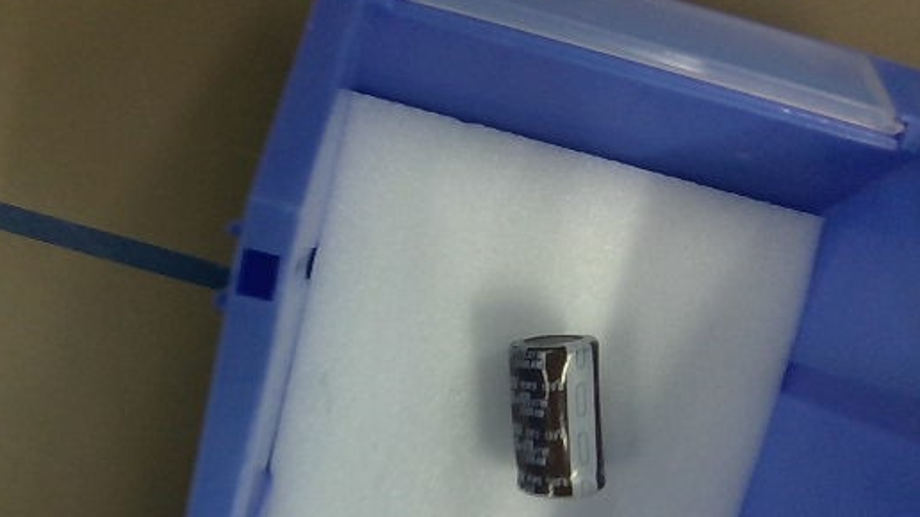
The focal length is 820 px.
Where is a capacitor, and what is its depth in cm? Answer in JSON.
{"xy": [553, 369], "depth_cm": 27.9}
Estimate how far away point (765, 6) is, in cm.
30.1
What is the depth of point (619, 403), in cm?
31.0
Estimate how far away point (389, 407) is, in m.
0.306
